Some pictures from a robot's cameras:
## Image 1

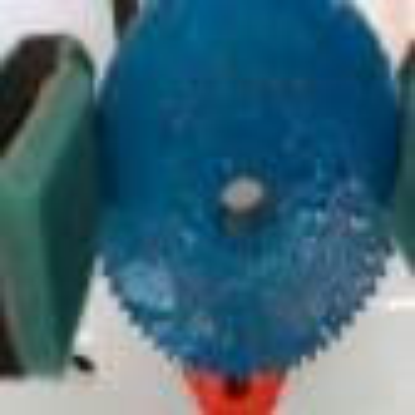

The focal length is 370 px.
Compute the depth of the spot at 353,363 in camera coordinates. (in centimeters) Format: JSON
{"estimate_cm": 39.1}
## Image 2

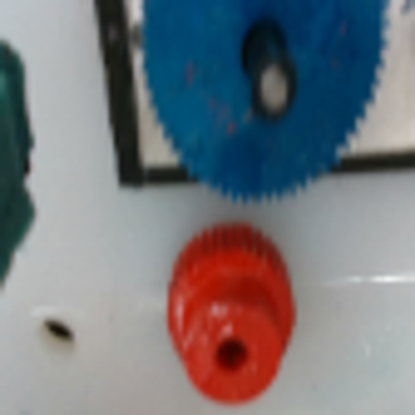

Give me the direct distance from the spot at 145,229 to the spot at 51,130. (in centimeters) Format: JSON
{"estimate_cm": 13.5}
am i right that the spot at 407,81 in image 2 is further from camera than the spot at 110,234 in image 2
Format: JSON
{"estimate": false}
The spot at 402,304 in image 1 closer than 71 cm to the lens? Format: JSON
{"estimate": true}
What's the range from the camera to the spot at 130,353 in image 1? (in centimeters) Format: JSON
{"estimate_cm": 39.0}
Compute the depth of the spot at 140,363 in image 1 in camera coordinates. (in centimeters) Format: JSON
{"estimate_cm": 39.2}
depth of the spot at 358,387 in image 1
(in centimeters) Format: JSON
{"estimate_cm": 39.6}
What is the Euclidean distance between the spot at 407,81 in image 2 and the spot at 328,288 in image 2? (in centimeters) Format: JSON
{"estimate_cm": 21.0}
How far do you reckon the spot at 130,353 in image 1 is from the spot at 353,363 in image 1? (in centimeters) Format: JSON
{"estimate_cm": 25.5}
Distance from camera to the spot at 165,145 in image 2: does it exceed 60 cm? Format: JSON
{"estimate": false}
